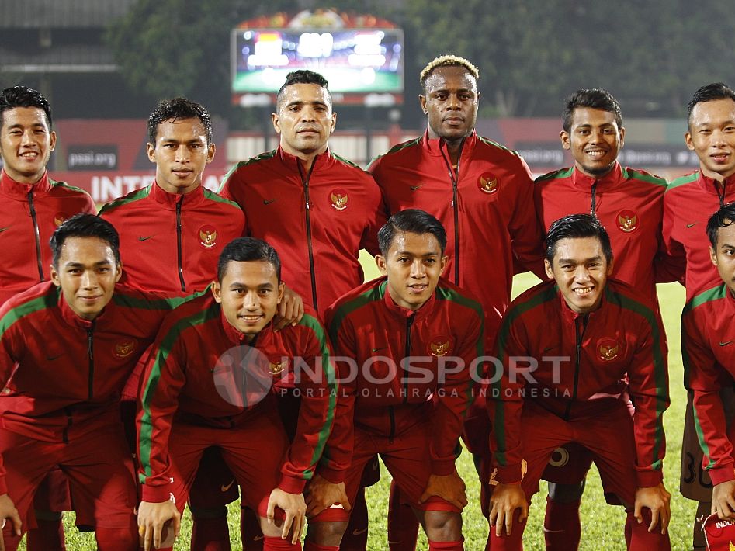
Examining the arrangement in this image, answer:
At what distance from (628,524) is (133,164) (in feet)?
61.4

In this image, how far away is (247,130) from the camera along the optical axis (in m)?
28.8

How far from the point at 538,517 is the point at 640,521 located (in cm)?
113

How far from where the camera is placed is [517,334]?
11.0 feet

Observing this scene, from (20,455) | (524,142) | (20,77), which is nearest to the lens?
(20,455)

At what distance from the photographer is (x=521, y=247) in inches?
157

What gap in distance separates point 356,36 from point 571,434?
882 inches

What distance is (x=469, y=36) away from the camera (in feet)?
97.7

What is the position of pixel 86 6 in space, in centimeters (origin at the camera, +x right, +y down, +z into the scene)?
(-927, -888, 3109)

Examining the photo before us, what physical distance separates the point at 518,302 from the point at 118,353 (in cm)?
143

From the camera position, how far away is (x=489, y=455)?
3.65m

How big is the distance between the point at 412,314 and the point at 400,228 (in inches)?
12.4

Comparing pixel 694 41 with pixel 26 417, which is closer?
pixel 26 417

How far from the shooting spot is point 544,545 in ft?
13.1

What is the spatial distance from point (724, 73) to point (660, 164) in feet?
33.6

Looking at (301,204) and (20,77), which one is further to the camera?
(20,77)

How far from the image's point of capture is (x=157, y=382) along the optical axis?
10.3ft

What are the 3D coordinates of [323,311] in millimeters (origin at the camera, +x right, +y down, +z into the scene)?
(-176, 143, 3720)

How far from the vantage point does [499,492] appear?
3272 millimetres

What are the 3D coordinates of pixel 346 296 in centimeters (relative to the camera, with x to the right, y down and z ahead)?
(-8, 8, 341)

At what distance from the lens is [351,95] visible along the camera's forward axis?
971 inches

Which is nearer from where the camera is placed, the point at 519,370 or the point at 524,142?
the point at 519,370

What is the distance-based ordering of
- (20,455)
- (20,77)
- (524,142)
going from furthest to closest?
1. (20,77)
2. (524,142)
3. (20,455)
